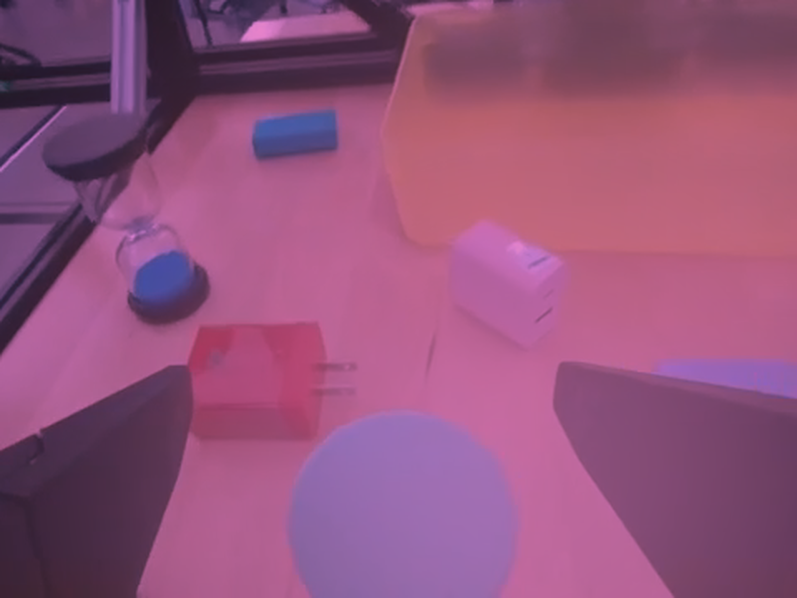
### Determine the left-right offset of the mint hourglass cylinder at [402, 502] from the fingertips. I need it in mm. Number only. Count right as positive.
+4

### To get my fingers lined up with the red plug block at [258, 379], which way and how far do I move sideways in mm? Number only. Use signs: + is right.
-40

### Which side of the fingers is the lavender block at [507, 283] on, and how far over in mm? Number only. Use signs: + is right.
+64

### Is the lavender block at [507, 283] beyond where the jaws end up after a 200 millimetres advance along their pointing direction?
no

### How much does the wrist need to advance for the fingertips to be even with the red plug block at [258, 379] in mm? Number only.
99

